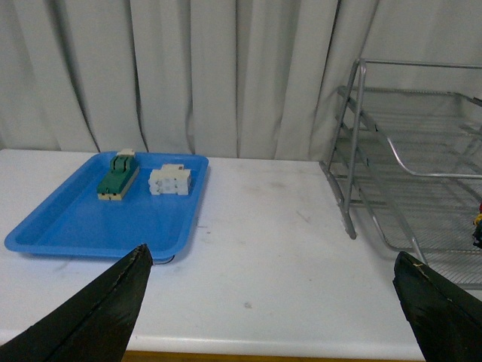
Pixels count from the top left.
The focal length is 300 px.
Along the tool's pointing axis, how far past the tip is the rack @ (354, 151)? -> 374mm
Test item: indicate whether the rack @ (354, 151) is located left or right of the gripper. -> right
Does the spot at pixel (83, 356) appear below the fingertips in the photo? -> yes
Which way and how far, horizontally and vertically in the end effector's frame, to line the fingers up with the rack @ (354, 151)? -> 177mm right and 128mm down
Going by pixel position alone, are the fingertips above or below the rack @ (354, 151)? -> below
